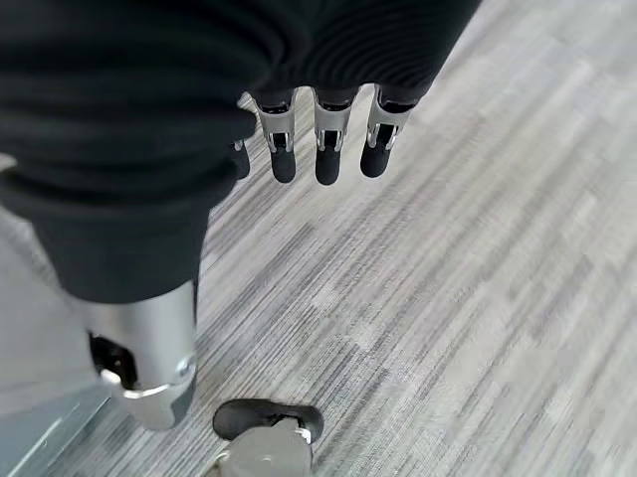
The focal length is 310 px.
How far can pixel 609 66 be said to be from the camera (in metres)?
0.80

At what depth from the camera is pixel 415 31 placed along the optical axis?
0.06 meters

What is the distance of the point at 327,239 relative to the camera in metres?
0.62

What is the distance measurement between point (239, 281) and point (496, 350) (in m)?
0.52

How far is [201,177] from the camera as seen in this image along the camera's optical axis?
0.10 m

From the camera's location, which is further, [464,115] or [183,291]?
[464,115]

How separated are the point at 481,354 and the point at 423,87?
0.66 metres

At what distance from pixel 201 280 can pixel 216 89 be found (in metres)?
0.54

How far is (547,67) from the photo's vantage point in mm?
773

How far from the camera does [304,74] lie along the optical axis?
6.8 centimetres

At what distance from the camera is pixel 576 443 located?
591 millimetres

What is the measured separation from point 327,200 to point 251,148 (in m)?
0.19

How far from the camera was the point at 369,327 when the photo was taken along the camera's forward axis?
59.8 cm

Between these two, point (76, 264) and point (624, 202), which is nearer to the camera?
point (76, 264)

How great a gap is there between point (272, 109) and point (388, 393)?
1.815 feet

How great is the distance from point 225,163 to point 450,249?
2.066 ft

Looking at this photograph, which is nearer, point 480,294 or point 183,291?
point 183,291

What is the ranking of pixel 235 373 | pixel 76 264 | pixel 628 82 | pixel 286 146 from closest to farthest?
pixel 76 264 → pixel 286 146 → pixel 235 373 → pixel 628 82

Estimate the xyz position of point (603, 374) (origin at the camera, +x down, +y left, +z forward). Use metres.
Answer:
(0.244, -0.600, 0.619)

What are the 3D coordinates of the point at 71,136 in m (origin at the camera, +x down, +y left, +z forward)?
(-0.028, 0.056, 0.076)

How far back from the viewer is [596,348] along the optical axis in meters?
0.63

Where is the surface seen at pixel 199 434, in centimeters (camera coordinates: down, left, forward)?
(31.0, 17.6, 53.3)

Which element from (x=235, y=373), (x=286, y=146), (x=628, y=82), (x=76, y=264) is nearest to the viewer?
(x=76, y=264)
